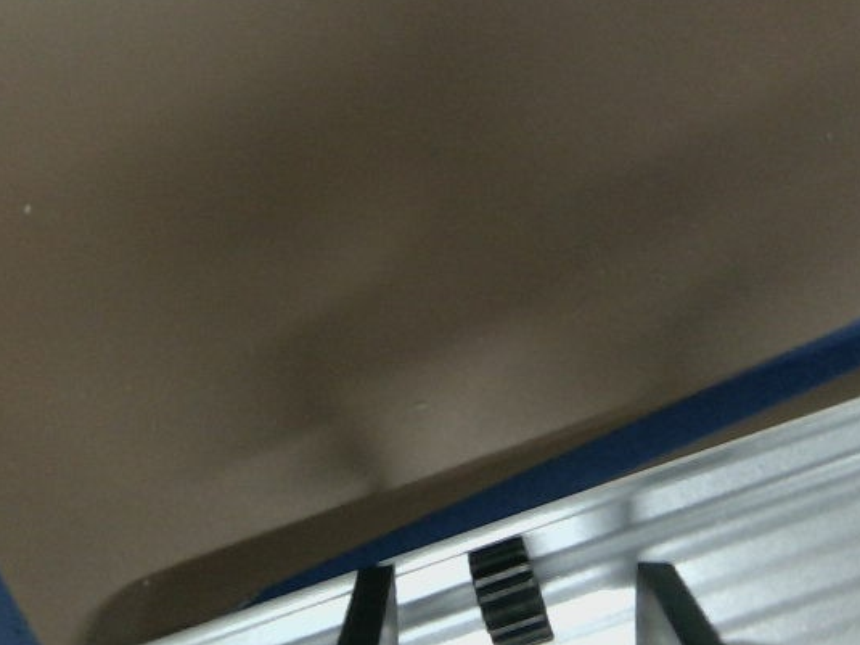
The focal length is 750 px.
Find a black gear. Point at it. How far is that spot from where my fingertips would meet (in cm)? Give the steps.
Where the fingertips would meet: pixel (514, 607), depth ≈ 16.0 cm
Black gear: pixel (510, 616), depth ≈ 15.0 cm
Forward = object depth - fingertip depth = 15.0 - 16.0 = -1.0 cm
Right of the fingertips ≈ -0.2 cm
Down from the fingertips ≈ -0.2 cm
Distance = √(forward² + right² + down²) = √((-1.0)² + (-0.2)² + (-0.2)²) = 1.0 cm
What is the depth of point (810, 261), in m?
0.163
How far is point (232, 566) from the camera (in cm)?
16.7
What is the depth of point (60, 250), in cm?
15.8
